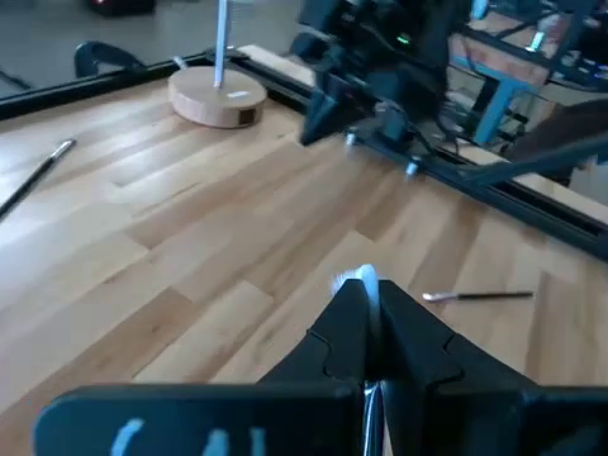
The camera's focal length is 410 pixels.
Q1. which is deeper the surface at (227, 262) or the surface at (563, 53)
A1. The surface at (563, 53).

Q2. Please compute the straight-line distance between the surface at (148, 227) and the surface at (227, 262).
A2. 3.5 inches.

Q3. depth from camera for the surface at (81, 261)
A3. 14.7 inches.

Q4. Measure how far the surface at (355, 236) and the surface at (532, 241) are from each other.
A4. 10.6 inches.

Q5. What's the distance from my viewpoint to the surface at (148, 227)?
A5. 16.6 inches.

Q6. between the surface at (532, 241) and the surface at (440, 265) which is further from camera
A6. The surface at (532, 241).

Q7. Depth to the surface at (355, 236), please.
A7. 18.7 inches.

